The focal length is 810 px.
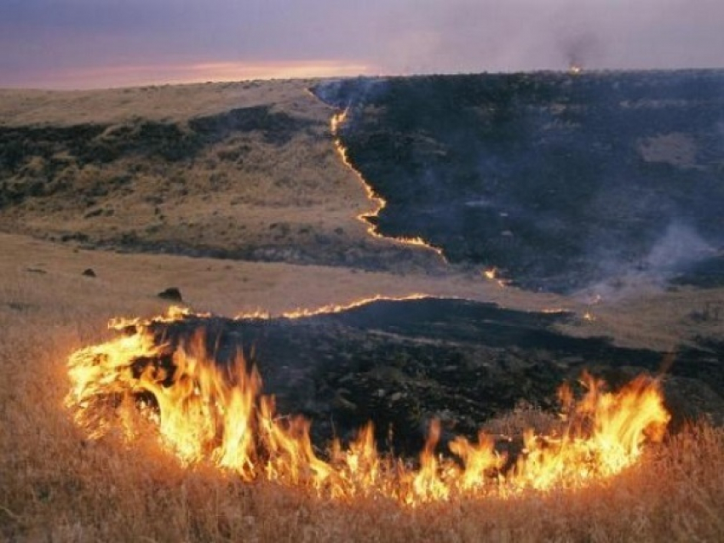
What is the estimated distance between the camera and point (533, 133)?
4591cm

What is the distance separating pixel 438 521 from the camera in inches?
240

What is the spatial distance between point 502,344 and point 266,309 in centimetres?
578

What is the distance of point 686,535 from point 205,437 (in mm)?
4504

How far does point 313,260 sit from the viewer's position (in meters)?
30.1

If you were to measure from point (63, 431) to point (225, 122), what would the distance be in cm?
4268

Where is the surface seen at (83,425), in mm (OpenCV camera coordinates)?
(-2788, 1537, 8117)

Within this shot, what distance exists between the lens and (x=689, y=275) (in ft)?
90.4

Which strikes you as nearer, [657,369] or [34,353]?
[34,353]

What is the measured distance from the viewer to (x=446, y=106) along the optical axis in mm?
49688

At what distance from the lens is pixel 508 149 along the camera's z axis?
44.2m

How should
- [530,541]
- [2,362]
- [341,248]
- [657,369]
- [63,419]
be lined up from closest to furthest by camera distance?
[530,541], [63,419], [2,362], [657,369], [341,248]

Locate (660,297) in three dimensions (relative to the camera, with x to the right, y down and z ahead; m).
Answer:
(9.21, 0.80, 25.05)

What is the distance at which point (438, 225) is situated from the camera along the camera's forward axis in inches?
1352

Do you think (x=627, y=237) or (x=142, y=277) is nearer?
(x=142, y=277)

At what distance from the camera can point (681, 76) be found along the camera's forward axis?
52281mm

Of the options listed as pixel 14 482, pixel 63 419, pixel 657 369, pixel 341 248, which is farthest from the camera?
pixel 341 248

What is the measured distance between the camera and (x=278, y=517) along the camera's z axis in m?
6.02

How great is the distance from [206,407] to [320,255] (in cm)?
2215

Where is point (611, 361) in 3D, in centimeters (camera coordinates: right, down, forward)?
(529, 190, 1717)

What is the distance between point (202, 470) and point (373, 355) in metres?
5.68

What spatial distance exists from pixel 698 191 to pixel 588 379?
98.3ft

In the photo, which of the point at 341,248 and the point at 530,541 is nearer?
the point at 530,541
